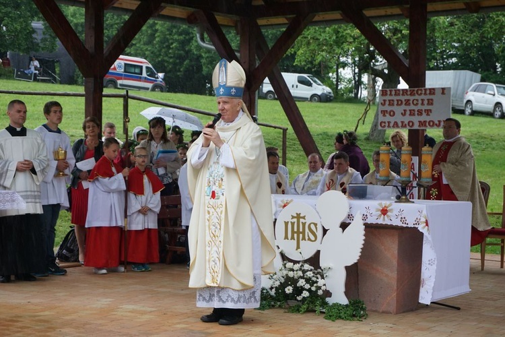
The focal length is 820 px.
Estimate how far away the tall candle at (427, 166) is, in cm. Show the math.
Endpoints: (427, 146), (425, 181)
Real size: about 31.4 cm
Size in the image = sqrt((427 - 425)^2 + (181 - 146)^2) = 35 px
Depth = focal length * real size / size in the image = 820 * 31.4 / 35 = 735.7 cm
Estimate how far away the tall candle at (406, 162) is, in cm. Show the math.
Endpoints: (406, 145), (405, 180)
Real size: about 30.8 cm
Size in the image = sqrt((406 - 405)^2 + (180 - 145)^2) = 35 px
Depth = focal length * real size / size in the image = 820 * 30.8 / 35 = 721.6 cm
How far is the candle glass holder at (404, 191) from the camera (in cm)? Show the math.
Endpoints: (404, 179), (404, 203)
Real size: about 20.1 cm
Size in the image = 203 - 179 = 24 px
Depth = focal length * real size / size in the image = 820 * 20.1 / 24 = 686.8 cm
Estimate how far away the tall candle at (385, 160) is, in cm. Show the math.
Endpoints: (384, 145), (384, 179)
Real size: about 30.8 cm
Size in the image = 179 - 145 = 34 px
Depth = focal length * real size / size in the image = 820 * 30.8 / 34 = 742.8 cm
